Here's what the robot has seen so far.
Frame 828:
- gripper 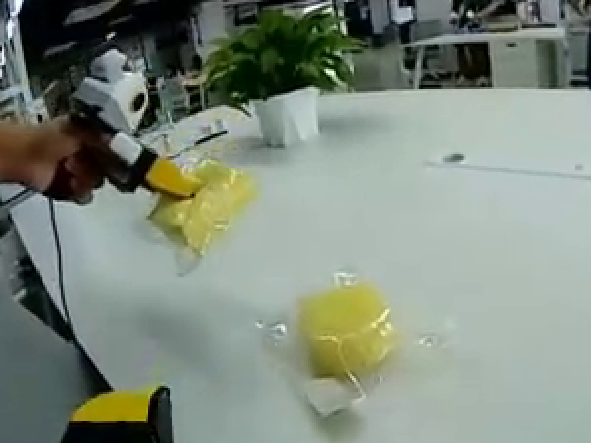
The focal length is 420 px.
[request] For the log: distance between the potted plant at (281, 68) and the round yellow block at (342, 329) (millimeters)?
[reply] about 724 mm
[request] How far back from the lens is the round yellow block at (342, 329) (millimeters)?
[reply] about 309 mm
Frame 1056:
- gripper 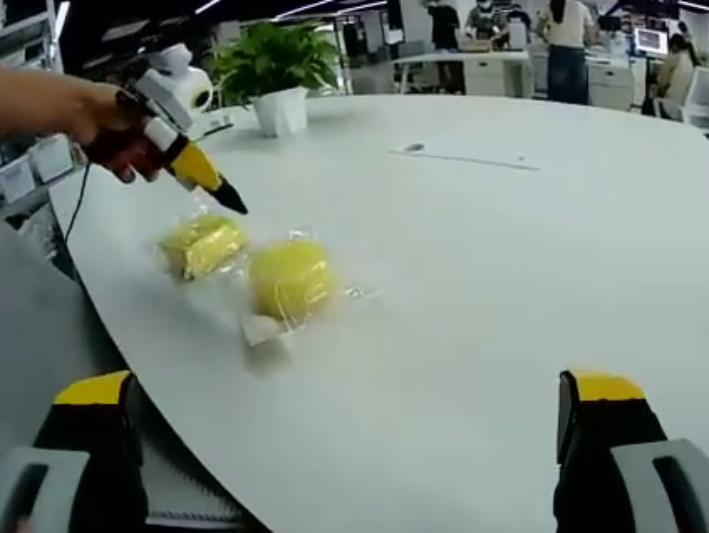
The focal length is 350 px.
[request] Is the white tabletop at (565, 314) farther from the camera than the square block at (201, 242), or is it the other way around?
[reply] the square block
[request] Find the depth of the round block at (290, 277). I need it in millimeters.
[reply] about 302 mm
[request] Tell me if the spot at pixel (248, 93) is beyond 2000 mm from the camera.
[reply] nope
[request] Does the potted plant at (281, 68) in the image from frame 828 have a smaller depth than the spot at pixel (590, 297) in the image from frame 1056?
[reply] nope
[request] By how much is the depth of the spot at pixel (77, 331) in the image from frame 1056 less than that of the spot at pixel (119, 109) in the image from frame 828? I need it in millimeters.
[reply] 88 mm
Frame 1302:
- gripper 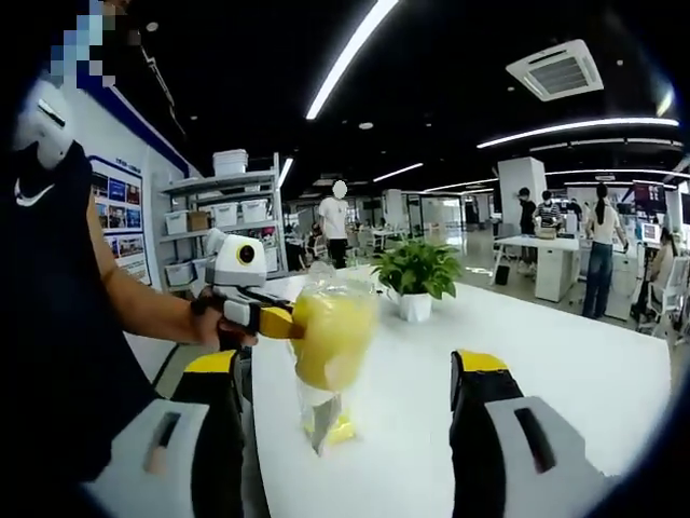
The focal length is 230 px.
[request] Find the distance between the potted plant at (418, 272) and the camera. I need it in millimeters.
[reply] about 827 mm
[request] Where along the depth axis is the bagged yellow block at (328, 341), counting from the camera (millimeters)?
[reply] about 154 mm
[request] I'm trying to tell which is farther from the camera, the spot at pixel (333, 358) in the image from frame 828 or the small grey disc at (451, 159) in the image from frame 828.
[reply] the small grey disc at (451, 159) in the image from frame 828
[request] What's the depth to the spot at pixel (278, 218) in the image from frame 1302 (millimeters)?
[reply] about 2277 mm
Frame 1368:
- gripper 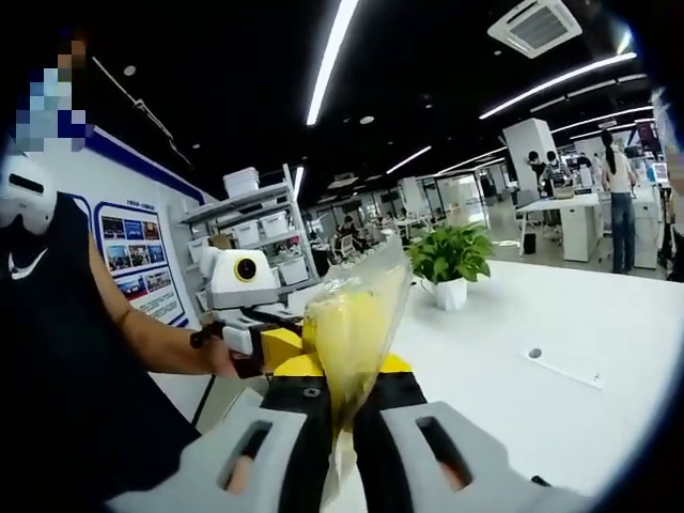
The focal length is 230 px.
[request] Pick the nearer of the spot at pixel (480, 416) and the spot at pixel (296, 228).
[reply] the spot at pixel (480, 416)
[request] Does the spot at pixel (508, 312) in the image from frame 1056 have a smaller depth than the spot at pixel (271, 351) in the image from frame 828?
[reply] yep
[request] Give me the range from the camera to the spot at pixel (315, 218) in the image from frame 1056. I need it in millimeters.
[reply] about 481 mm
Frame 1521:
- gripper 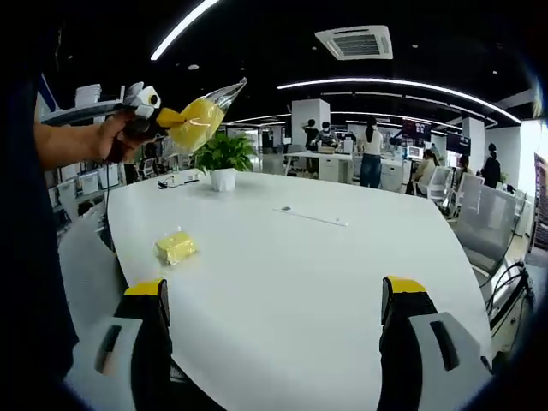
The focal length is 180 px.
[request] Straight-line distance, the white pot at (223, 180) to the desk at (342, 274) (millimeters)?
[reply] about 792 mm
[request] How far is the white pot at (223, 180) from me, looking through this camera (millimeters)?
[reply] about 956 mm
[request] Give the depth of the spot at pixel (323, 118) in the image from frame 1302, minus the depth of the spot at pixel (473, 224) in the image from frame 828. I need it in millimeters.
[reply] 2557 mm
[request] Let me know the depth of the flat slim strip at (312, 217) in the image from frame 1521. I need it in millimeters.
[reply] about 651 mm
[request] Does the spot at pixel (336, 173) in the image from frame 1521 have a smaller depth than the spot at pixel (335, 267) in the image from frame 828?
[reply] nope
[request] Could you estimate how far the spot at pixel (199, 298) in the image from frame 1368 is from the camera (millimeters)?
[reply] about 2203 mm
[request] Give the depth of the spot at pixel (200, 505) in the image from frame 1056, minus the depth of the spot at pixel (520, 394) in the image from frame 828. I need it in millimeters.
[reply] -72 mm
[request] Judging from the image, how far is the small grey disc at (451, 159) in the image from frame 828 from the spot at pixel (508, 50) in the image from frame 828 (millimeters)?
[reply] about 2788 mm
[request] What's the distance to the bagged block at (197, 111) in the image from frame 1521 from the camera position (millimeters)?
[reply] about 222 mm
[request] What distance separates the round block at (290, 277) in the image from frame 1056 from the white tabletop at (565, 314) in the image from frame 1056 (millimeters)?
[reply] about 240 mm
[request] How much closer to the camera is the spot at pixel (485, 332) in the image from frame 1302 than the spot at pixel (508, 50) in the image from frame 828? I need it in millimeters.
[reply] 2065 mm
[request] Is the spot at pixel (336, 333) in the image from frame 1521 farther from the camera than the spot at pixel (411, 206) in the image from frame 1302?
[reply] nope
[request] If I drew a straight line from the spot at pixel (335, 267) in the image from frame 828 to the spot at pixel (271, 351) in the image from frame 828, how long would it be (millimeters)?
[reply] about 139 mm
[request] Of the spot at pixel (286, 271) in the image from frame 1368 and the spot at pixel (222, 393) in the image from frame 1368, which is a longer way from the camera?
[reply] the spot at pixel (286, 271) in the image from frame 1368
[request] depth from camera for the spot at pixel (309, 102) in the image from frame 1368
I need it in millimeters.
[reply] about 2319 mm
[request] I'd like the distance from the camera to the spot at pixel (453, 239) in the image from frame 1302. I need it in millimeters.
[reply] about 5790 mm
